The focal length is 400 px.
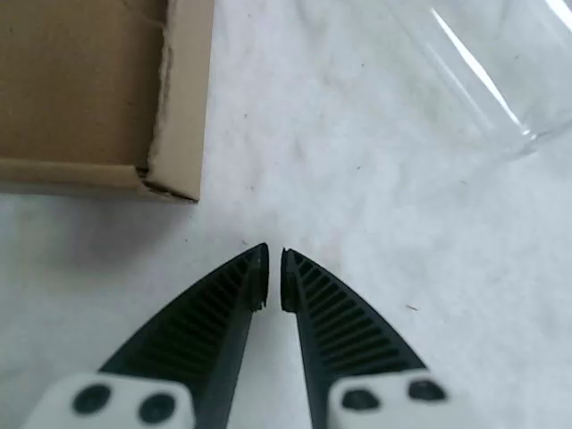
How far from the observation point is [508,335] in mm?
150

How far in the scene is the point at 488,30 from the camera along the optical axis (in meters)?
0.16

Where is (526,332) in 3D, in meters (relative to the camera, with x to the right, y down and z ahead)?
(0.086, 0.044, 0.150)

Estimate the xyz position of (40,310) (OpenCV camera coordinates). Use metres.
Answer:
(-0.097, 0.037, 0.154)

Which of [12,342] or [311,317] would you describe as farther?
[12,342]

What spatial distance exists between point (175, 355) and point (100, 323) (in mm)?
82

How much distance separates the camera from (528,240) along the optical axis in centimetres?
15.3

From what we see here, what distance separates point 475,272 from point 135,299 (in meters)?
0.13

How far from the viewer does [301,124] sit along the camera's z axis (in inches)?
6.23

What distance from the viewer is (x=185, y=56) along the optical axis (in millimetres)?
113

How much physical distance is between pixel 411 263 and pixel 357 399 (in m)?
0.09

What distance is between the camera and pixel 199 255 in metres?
0.15

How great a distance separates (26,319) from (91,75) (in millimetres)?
98

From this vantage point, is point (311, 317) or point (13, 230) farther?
point (13, 230)

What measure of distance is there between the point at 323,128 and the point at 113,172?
86 millimetres

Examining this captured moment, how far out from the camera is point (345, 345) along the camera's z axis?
0.09m

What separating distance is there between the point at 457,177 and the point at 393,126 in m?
0.03

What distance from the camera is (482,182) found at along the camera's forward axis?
0.508 feet

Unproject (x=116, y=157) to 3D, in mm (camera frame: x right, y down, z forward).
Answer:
(-69, -22, 156)

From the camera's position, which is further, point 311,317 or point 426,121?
point 426,121

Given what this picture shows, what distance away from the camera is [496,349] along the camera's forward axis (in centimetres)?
15.0
